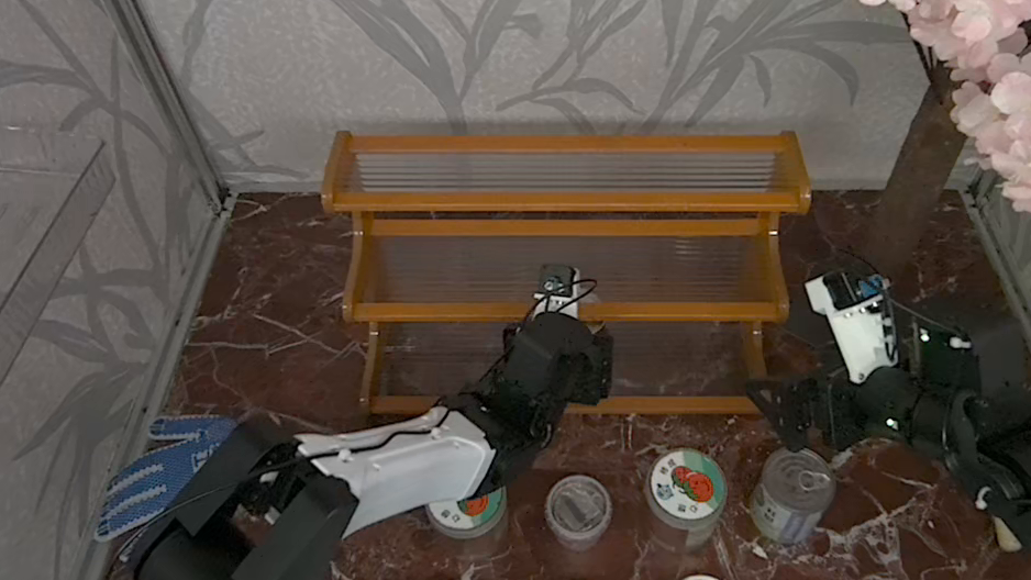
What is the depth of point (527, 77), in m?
1.130
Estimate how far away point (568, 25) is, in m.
1.067
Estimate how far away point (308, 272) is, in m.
1.140
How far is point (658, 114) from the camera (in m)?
1.181
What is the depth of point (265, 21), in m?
1.048
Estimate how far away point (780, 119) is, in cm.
119.0
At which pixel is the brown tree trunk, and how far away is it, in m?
(902, 221), 0.915 m
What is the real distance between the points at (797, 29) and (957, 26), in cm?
55.6
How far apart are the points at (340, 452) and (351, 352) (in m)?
0.543
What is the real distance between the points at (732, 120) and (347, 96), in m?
0.557
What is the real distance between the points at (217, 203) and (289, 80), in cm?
25.9
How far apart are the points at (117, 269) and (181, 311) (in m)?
0.137
